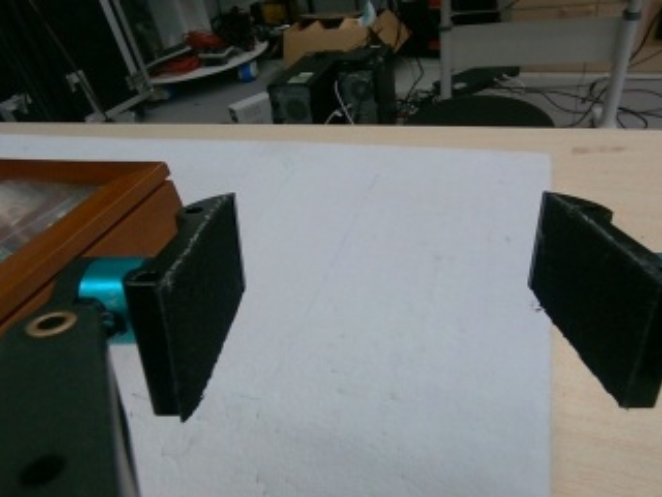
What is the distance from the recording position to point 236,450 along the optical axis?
190 mm

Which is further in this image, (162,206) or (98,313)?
(162,206)

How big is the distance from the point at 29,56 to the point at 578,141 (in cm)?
156.3

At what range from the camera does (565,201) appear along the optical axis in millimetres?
97

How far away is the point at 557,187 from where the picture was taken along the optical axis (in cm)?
33.4

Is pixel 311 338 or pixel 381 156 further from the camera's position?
pixel 381 156

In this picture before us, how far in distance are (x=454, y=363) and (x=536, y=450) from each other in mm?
49

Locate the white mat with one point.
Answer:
[379,311]

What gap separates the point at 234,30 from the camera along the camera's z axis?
9.469 ft

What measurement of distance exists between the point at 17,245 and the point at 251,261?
0.125 m

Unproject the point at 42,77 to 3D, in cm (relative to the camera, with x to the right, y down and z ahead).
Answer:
(-88.5, -52.6, 141.4)

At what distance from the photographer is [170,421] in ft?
0.679

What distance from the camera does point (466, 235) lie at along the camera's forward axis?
27.6 centimetres

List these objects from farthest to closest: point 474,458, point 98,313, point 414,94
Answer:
point 414,94, point 474,458, point 98,313

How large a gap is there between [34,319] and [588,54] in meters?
1.854

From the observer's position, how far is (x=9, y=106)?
68.83 inches

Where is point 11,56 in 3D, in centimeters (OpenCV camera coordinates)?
(-94.4, -56.7, 136.6)

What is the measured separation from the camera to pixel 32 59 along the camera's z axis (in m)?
1.379
